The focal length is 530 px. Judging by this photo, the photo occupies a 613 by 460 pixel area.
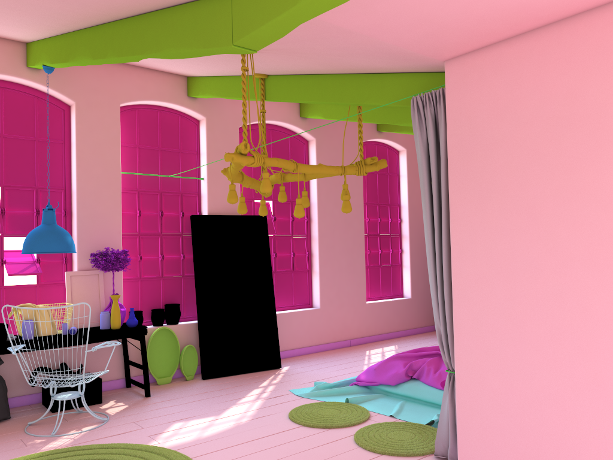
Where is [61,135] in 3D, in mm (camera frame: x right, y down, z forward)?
(-3011, -1236, 6536)

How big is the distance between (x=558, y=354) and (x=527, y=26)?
1931 mm

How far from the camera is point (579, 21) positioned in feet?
9.77

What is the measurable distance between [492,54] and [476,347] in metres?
1.89

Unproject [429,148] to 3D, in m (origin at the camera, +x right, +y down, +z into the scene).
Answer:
(0.90, -0.63, 3.86)

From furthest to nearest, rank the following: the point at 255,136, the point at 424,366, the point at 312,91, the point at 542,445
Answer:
the point at 255,136 → the point at 424,366 → the point at 312,91 → the point at 542,445

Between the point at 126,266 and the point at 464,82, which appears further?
the point at 126,266

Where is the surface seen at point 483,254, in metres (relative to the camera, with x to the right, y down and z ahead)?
(1.15, 0.12, 3.45)

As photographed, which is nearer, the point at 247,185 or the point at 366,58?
the point at 366,58

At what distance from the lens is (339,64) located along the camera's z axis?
4.48 m

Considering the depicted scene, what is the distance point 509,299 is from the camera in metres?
3.31

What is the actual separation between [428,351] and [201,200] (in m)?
3.82

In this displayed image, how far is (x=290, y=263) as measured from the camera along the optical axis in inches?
342

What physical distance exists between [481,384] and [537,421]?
1.31ft

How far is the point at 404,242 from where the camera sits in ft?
34.1

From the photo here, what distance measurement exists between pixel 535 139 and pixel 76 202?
17.2 feet

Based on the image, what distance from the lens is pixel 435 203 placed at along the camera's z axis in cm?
380

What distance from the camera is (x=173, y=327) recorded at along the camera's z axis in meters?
7.12

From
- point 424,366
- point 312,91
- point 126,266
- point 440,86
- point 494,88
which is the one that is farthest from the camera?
point 126,266

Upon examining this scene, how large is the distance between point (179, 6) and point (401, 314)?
7.92 meters

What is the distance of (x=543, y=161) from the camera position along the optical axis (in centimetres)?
314

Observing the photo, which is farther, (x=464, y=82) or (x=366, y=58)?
(x=366, y=58)

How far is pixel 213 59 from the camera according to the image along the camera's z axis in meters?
5.26
